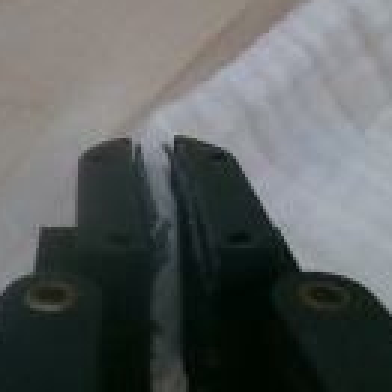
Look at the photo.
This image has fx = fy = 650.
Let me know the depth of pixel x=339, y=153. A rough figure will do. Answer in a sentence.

Pixel x=339, y=153 lies at roughly 12cm from the camera.

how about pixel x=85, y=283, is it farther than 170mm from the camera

No.

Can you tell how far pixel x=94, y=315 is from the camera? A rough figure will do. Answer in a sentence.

Pixel x=94, y=315 has a depth from the camera of 7cm.

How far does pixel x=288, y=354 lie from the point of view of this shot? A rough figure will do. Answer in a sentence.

The depth of pixel x=288, y=354 is 7cm.

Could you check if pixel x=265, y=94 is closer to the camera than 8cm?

No.

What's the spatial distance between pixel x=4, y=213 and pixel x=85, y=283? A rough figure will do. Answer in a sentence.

In the real scene, pixel x=4, y=213 and pixel x=85, y=283 are separated by 5cm, point to point.

